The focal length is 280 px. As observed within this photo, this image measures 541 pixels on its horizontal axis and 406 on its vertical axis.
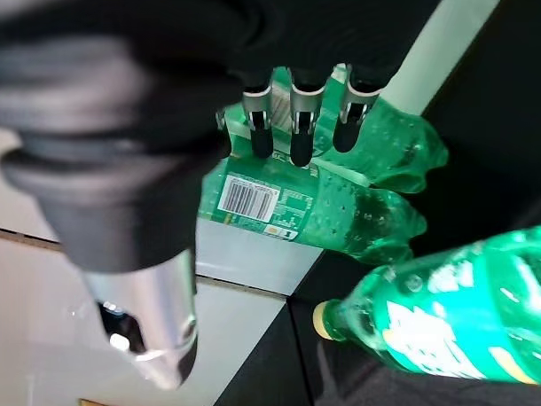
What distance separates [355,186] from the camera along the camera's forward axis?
250 millimetres

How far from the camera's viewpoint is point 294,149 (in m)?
0.18

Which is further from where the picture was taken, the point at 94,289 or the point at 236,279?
the point at 236,279

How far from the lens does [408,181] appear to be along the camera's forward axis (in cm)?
26.8

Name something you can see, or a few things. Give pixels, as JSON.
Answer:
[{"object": "green soda bottles", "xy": [326, 202]}]

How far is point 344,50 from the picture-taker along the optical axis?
6.8 centimetres

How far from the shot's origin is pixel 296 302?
0.39 metres

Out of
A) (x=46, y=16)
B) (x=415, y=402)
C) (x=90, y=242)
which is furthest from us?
(x=415, y=402)

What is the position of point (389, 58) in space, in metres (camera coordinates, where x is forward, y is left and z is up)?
(0.076, -0.031, 0.037)

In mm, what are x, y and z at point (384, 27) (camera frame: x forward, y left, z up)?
(66, -25, 39)

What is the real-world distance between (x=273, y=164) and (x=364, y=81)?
102mm

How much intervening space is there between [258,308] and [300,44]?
390mm

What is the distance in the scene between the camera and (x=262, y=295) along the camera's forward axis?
39.3 centimetres

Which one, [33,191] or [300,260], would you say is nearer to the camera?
[33,191]

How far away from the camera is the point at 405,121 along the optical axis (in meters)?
0.25

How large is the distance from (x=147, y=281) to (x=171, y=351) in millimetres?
27

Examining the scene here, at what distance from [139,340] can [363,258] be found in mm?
215

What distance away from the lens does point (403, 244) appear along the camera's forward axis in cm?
25.3
